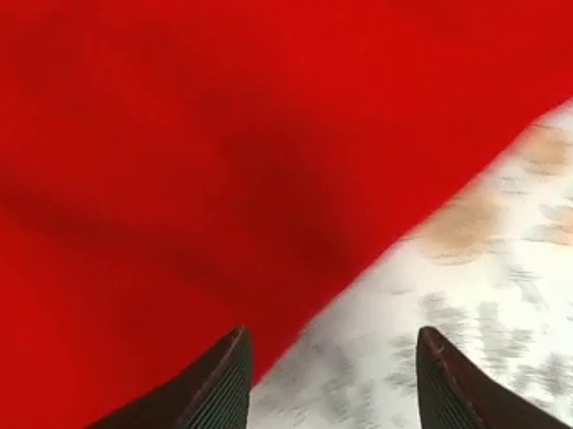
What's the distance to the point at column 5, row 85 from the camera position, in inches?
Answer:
7.5 in
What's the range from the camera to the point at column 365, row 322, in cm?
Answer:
21.3 cm
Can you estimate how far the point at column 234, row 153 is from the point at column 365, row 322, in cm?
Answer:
6.9 cm
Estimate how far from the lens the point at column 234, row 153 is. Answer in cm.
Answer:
19.7 cm
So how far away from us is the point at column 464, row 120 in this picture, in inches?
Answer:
7.9 in
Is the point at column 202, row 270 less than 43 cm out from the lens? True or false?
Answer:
true
